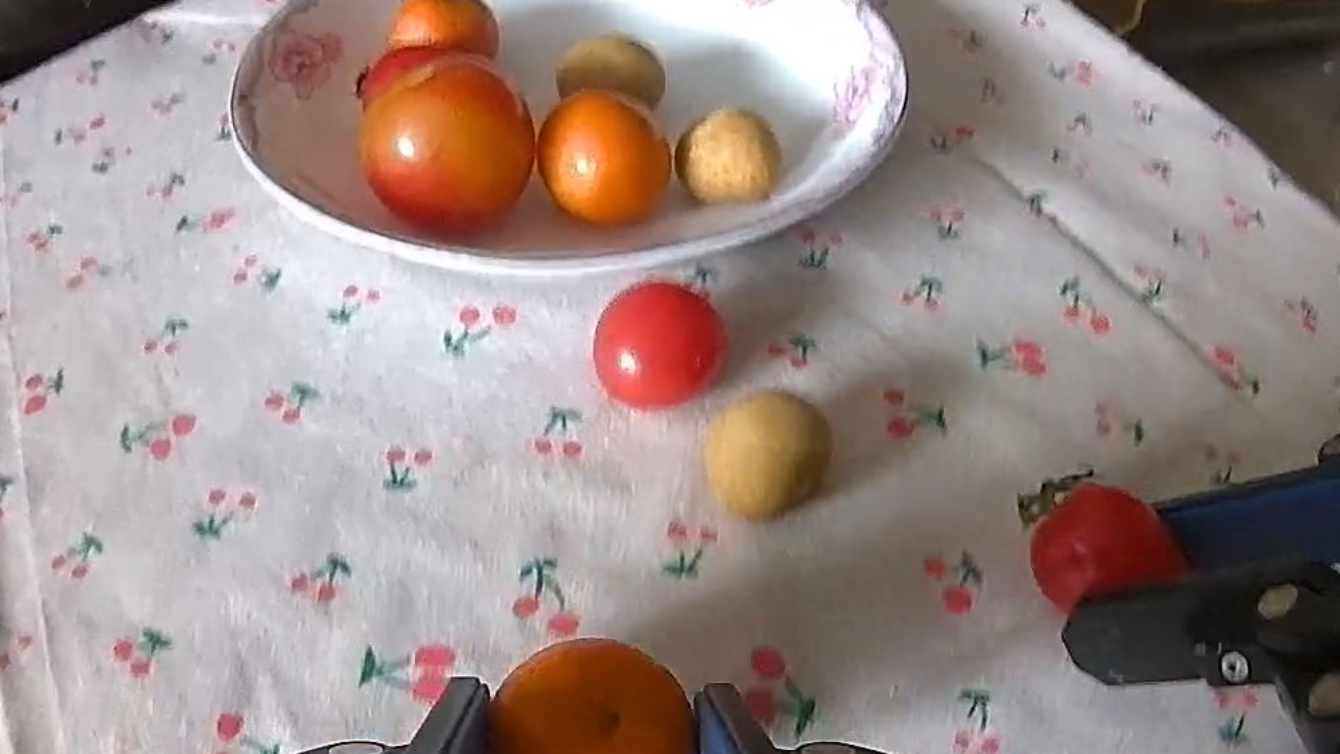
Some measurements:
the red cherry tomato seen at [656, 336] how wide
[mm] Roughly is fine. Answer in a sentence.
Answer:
My estimate is 27 millimetres.
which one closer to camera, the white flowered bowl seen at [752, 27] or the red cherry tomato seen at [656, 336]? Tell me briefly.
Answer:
the red cherry tomato
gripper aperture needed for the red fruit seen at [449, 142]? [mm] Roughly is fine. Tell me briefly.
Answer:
Close to 39 millimetres.
